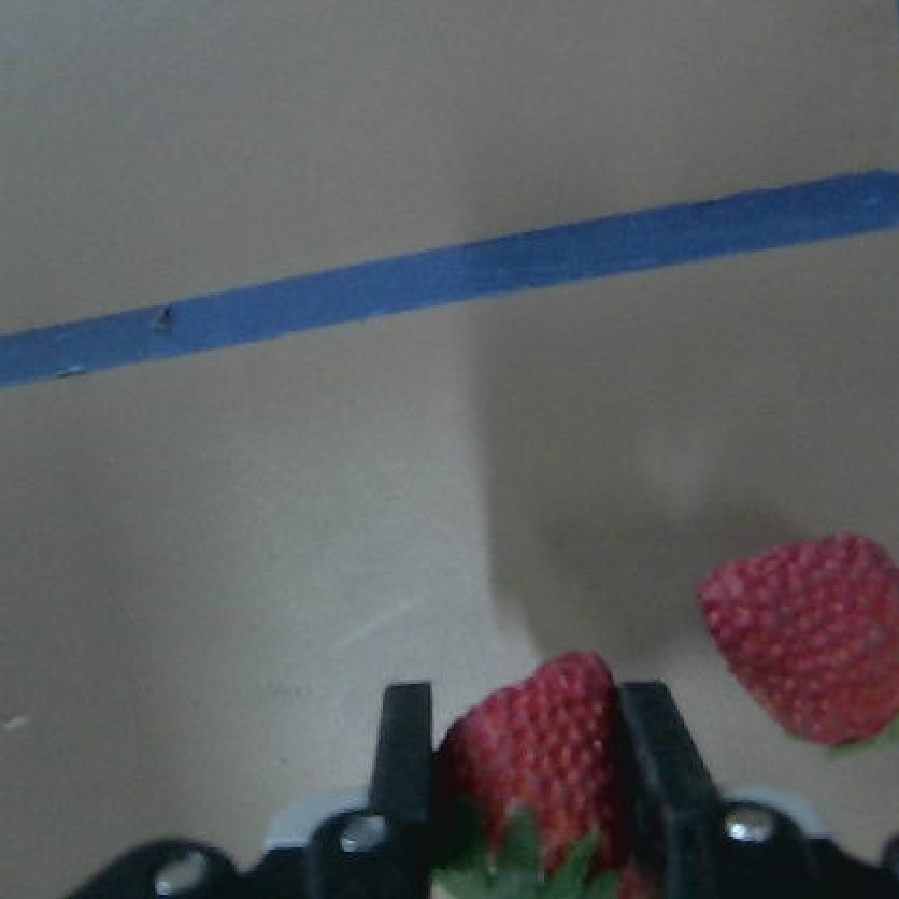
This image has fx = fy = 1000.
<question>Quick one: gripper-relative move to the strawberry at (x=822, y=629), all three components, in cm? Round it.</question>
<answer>right: 4 centimetres, up: 2 centimetres, back: 1 centimetre</answer>
